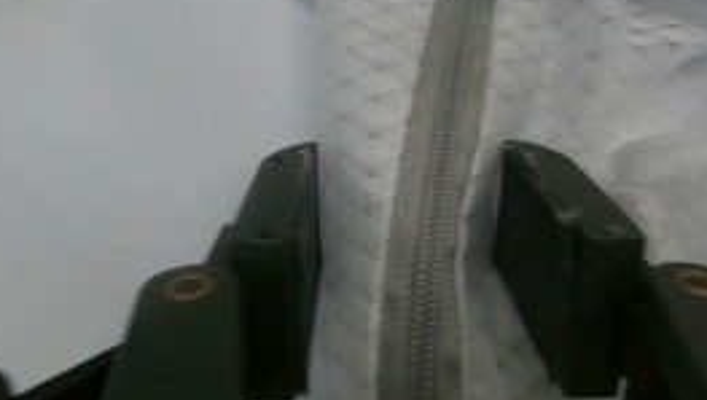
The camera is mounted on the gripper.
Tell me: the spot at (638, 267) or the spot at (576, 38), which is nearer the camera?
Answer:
spot at (638, 267)
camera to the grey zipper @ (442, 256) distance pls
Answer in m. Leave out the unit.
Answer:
0.08
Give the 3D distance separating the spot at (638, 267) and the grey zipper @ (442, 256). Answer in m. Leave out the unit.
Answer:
0.03
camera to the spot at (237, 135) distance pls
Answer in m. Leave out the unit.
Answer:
0.13
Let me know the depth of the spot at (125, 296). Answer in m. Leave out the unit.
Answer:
0.12
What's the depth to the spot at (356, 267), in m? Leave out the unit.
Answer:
0.09
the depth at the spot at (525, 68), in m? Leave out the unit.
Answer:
0.10
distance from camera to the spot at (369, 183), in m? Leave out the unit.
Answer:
0.09
